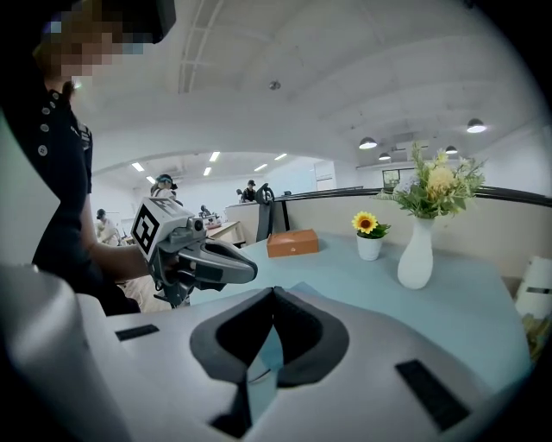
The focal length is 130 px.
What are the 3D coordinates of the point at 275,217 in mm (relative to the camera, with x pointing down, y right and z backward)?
(-67, 9, -1200)

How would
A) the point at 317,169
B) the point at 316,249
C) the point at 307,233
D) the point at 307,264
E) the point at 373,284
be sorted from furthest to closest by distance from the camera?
1. the point at 317,169
2. the point at 307,233
3. the point at 316,249
4. the point at 307,264
5. the point at 373,284

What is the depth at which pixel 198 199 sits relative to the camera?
15.020 ft

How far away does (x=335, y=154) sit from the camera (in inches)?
153.01

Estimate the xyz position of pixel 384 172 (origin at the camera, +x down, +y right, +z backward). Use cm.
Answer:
(-216.4, 454.6, -425.5)

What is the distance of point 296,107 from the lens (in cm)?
267.6

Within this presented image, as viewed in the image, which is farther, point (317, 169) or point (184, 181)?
point (317, 169)

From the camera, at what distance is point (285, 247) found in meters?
0.599

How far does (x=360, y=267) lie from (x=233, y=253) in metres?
0.451

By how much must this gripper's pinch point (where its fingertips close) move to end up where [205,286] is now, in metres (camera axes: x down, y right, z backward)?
(0.044, -0.101, -0.073)

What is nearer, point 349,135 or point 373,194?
point 373,194

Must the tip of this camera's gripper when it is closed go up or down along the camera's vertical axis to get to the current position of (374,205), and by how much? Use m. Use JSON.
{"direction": "up", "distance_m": 0.149}

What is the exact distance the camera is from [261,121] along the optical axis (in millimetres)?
2442

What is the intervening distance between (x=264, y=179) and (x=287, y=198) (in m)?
4.630

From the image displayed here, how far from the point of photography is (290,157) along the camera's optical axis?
5188 millimetres

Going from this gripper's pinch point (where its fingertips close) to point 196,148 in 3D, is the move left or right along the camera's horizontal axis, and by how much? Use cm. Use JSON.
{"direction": "left", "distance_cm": 139.3}

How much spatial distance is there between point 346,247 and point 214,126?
9.325 ft

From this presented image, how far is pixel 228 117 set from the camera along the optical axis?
2084 mm

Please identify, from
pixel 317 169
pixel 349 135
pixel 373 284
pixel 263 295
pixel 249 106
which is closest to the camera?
pixel 263 295

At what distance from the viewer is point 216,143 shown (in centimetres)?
212.1

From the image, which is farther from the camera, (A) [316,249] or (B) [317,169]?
(B) [317,169]

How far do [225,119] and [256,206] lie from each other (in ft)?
6.841

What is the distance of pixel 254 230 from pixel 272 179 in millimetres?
4066

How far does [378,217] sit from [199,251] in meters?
0.730

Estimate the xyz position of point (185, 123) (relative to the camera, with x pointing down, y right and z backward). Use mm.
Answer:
(-1818, -1605, -1709)

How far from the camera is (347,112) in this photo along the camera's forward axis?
2773 millimetres

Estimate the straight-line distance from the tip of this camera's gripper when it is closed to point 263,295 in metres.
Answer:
0.015
